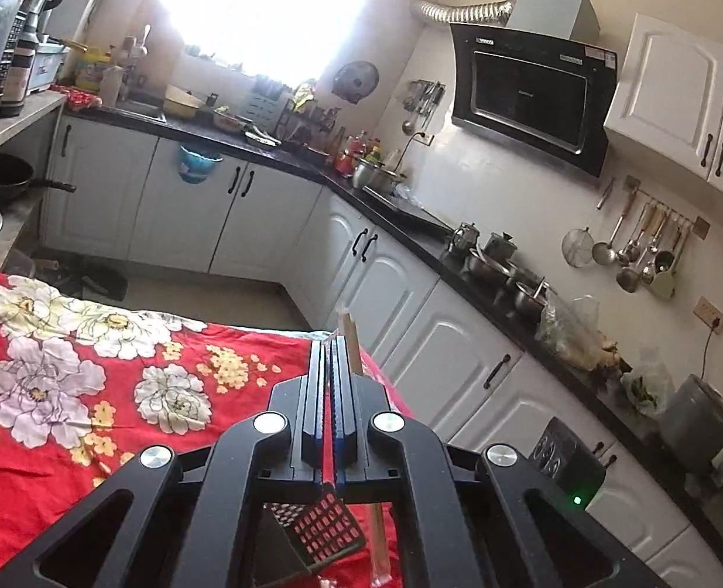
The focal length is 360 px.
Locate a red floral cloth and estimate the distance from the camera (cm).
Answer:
[88, 393], 33.6 cm

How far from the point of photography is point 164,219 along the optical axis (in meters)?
1.346

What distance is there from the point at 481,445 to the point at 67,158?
1763mm

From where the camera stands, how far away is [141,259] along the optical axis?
1.398 m

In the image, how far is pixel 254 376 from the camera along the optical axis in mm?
536

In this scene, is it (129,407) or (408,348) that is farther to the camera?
(408,348)

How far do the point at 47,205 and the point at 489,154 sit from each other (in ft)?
6.706

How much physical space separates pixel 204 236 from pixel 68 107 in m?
0.840

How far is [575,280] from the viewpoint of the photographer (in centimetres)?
132.5

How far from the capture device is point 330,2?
5.357 feet

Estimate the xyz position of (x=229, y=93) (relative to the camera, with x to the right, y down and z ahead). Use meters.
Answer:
(-0.695, -1.078, 1.639)

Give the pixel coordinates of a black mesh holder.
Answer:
(322,533)

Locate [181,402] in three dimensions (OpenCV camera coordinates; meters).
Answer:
(-0.230, 0.146, 0.415)

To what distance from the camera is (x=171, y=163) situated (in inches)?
47.97

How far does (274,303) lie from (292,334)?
1.133m

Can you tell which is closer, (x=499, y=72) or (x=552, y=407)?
(x=552, y=407)

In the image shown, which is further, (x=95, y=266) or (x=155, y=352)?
(x=95, y=266)

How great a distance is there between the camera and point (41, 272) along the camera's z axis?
34.47 inches

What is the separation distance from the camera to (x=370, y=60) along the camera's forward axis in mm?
1934
